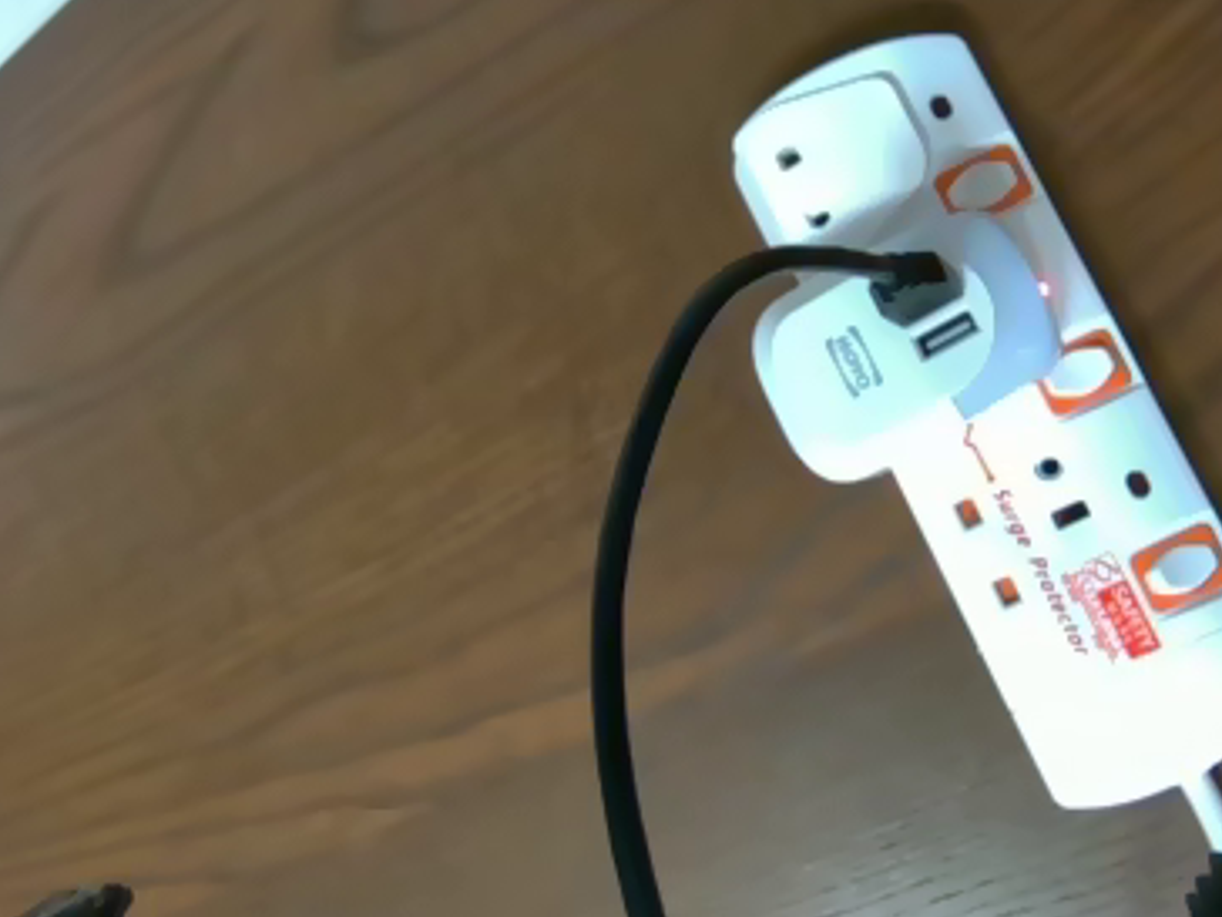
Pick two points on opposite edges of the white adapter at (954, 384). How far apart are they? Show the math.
Real size: about 20.3 cm
Edge pixels: (793, 86), (1172, 786)
Size in pixels = sqrt((1172 - 793)^2 + (786 - 86)^2) = 796 px
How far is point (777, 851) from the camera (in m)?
0.334
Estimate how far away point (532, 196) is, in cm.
35.3
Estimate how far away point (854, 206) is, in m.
0.285
